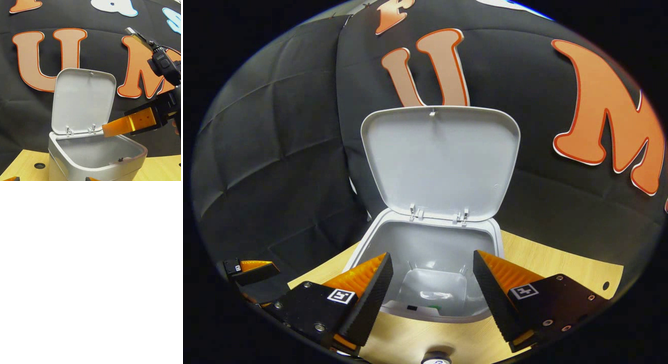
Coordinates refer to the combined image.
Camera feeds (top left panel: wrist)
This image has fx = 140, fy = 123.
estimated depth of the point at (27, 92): 59.9cm
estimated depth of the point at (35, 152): 69.0cm
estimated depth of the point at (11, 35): 52.7cm
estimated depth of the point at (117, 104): 63.5cm
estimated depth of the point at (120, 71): 60.3cm
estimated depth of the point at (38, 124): 64.0cm
